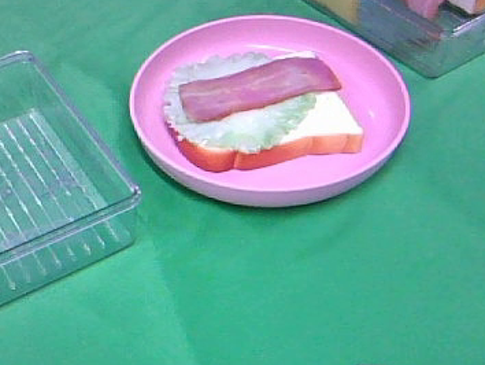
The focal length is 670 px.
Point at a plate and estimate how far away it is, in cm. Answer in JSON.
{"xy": [374, 92], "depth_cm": 53.5}
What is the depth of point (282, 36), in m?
0.578
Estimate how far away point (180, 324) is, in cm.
42.0
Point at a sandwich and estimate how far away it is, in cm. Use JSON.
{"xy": [240, 111], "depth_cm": 50.8}
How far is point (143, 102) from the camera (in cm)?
52.7
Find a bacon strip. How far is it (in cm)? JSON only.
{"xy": [210, 99], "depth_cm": 51.4}
